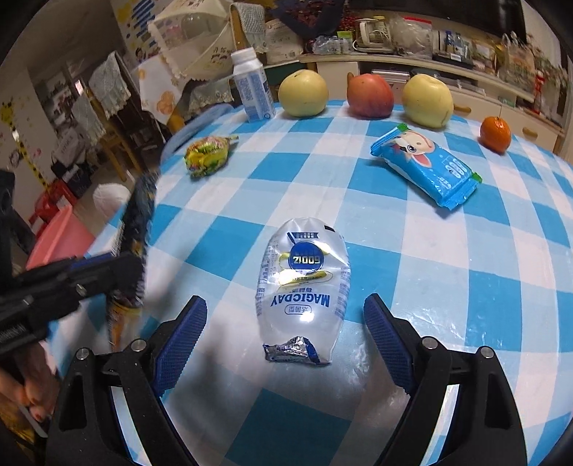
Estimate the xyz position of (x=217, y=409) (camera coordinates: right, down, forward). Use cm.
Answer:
(-4.3, 10.8, 10.1)

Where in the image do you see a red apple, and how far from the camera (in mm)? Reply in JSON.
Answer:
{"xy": [370, 95], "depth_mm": 255}

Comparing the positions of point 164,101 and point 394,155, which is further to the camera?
point 164,101

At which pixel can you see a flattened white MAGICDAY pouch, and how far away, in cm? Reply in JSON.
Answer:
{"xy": [304, 285], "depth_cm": 12.7}

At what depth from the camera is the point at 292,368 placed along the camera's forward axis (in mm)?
113

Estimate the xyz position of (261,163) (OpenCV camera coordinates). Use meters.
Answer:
(-0.029, -0.083, 0.258)

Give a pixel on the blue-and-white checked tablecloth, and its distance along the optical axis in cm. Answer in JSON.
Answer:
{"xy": [450, 252], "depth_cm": 13.3}

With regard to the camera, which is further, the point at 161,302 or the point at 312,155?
the point at 312,155

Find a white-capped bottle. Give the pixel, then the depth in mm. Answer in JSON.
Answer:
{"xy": [251, 86], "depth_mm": 307}

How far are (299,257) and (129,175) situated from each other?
2.163 metres

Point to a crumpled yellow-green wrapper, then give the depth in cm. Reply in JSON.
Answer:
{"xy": [207, 157], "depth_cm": 24.9}

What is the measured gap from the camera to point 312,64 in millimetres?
1039

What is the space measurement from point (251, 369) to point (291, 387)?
0.027m

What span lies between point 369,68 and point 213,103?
981 mm

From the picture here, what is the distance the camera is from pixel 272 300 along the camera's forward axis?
12.3 cm

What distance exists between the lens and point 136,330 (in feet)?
0.481

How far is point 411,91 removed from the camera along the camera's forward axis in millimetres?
226

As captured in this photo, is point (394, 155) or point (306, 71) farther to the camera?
point (306, 71)

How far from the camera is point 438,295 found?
0.385ft

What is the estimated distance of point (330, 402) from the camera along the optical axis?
9.5cm

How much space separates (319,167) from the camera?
0.229m

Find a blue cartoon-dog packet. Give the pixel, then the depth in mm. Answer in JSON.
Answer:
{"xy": [424, 168], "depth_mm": 165}

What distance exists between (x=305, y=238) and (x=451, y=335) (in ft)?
0.379
